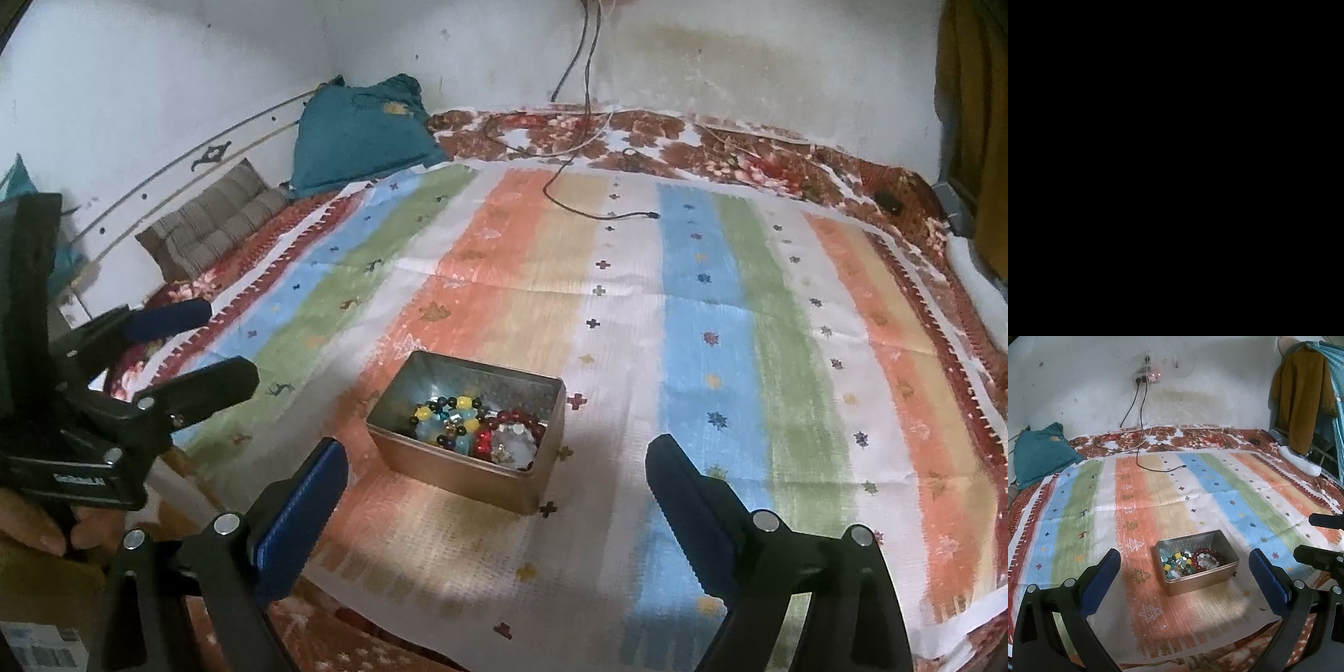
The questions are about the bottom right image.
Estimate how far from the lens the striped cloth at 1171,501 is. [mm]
Roughly 507 mm.
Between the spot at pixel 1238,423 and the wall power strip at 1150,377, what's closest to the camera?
That would be the wall power strip at 1150,377.
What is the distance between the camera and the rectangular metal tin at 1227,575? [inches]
11.0 in or so.
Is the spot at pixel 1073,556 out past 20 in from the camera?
no
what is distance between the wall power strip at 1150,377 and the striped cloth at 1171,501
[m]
I get 0.869 m.
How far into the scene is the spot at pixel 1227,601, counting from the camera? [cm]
I'd say 25.2 cm.
